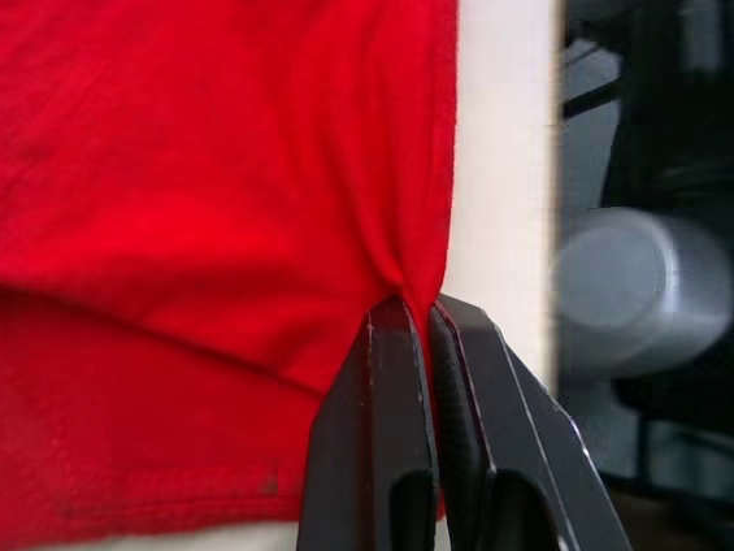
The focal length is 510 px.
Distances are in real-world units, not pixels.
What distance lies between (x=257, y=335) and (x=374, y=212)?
3.4cm

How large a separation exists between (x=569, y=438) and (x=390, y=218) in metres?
0.05

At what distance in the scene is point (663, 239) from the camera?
0.917ft

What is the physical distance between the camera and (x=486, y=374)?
68mm

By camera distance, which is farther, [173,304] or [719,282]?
[719,282]

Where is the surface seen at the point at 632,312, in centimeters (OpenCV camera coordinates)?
(14.6, 2.0, 28.0)

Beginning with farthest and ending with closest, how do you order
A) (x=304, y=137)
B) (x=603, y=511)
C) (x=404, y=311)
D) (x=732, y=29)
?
(x=732, y=29)
(x=304, y=137)
(x=404, y=311)
(x=603, y=511)

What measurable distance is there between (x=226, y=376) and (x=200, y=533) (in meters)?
0.03

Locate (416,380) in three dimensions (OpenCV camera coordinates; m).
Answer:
(0.006, 0.014, 0.066)

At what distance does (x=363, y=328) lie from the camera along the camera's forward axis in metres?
0.08

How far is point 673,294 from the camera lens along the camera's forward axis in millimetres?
271

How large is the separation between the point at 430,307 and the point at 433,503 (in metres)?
0.03

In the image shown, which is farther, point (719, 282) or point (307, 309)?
point (719, 282)

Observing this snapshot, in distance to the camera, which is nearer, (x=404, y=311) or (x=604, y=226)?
(x=404, y=311)

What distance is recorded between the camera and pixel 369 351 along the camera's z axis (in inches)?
2.79

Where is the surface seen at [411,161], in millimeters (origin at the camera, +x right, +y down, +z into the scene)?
(8, -21, 94)

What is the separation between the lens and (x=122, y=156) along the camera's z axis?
4.50 inches

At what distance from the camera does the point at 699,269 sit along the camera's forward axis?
274 millimetres

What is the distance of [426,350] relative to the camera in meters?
0.08

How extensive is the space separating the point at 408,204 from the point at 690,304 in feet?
0.81

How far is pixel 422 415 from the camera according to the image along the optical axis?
6.2 centimetres

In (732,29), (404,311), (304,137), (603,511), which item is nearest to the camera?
(603,511)

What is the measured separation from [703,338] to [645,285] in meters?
0.04
